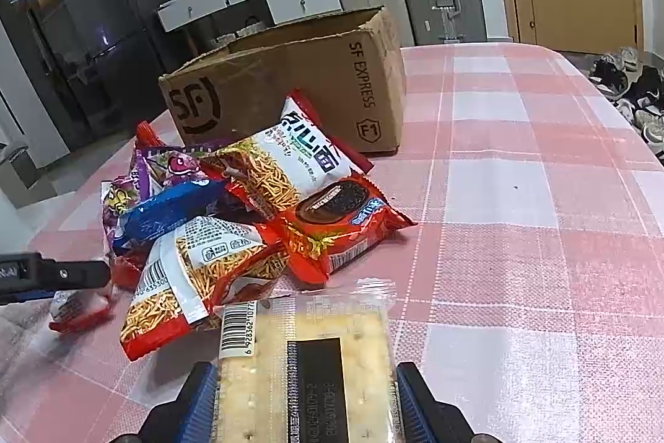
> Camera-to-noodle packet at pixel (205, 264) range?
It's 19.0 cm away.
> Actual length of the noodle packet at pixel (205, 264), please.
Approximately 8.9 cm.
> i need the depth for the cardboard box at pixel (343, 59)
Close to 26.8 cm.
